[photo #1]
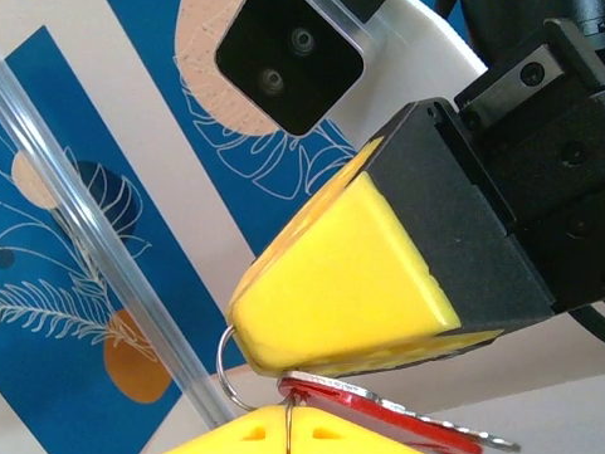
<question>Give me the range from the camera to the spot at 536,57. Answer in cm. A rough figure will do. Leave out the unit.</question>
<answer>13</answer>
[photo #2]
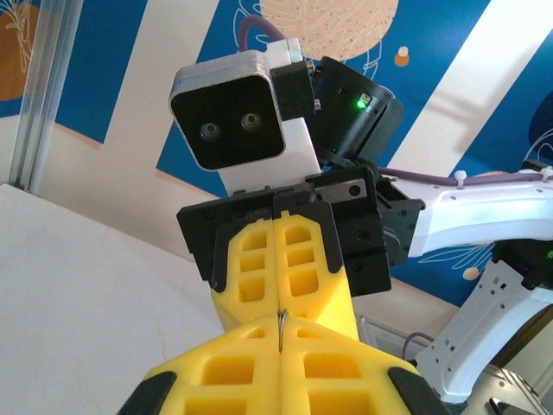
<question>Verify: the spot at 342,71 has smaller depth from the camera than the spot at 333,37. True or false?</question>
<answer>True</answer>
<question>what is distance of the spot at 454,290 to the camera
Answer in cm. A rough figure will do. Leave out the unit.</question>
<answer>79</answer>
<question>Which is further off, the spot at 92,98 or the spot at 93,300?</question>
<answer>spot at 92,98</answer>
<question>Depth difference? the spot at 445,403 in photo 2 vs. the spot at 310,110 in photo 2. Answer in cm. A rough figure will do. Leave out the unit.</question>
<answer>29</answer>
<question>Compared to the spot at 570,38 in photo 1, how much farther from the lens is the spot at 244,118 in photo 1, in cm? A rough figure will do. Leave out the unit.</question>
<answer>57</answer>
